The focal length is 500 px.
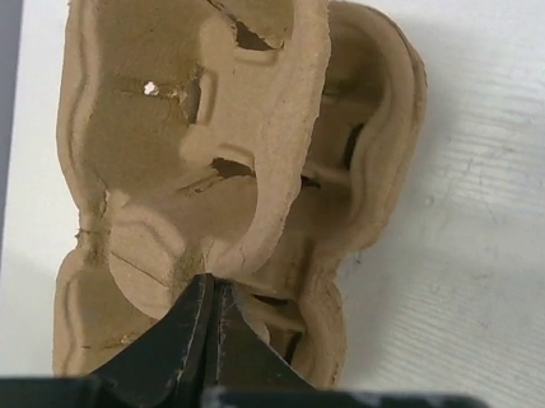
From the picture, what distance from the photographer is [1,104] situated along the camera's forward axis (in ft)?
1.356

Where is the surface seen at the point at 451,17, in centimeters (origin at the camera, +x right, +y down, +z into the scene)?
(8.1, -8.5, 23.9)

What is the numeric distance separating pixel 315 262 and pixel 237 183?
0.231ft

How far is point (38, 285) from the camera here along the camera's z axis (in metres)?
0.386

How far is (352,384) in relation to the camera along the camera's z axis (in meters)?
0.272

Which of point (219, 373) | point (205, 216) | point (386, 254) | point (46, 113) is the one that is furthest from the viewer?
point (46, 113)

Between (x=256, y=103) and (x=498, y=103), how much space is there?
11.7cm

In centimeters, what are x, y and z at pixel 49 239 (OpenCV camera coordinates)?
(-17.4, 2.8, 37.6)

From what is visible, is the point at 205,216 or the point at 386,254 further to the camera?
the point at 386,254

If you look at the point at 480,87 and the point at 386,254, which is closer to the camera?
the point at 480,87

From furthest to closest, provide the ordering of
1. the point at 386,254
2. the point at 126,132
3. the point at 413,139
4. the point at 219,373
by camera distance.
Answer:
the point at 386,254 → the point at 413,139 → the point at 126,132 → the point at 219,373

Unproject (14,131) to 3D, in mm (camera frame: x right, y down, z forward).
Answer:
(-206, -58, 386)

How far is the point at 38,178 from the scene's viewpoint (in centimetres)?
37.6

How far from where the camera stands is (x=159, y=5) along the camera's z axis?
0.565ft

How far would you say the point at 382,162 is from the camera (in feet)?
0.734

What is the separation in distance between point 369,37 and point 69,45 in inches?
4.78

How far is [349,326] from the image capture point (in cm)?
27.0

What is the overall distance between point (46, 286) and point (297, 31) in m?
0.337

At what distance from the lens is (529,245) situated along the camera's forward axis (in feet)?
0.757

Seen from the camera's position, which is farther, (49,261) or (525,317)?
(49,261)

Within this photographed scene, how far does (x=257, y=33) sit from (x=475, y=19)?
0.115 m

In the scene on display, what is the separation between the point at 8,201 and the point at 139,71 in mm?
276

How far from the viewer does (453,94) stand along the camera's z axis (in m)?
0.240
